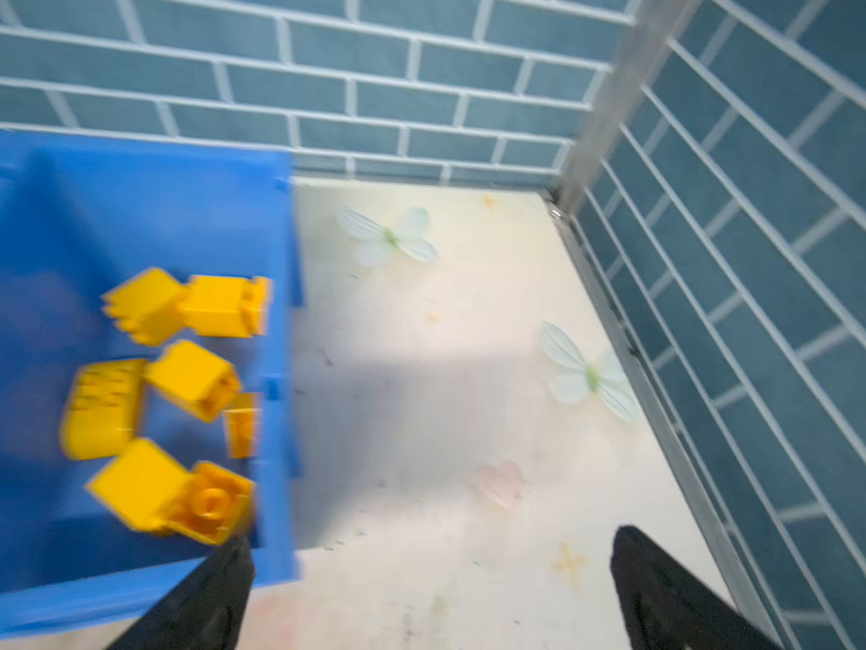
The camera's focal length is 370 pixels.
tool tip to the blue bin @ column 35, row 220, distance please
1: 45.7 inches
2: 10.9 inches
3: 93.7 inches
4: 22.3 inches
2
